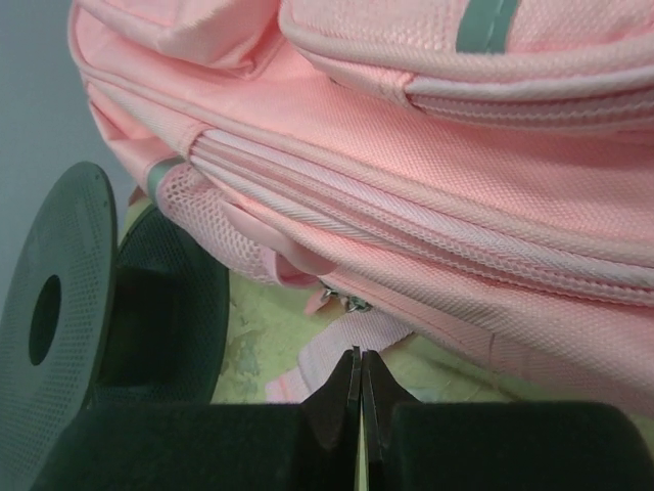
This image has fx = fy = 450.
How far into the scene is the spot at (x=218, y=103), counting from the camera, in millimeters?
141 mm
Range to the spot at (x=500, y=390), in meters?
0.141 m
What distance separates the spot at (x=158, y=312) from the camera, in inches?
11.9 in
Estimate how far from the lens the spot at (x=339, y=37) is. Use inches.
3.7 in
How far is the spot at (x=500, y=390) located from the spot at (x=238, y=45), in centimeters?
14.2 cm
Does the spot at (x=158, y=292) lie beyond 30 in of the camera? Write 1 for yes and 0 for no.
0
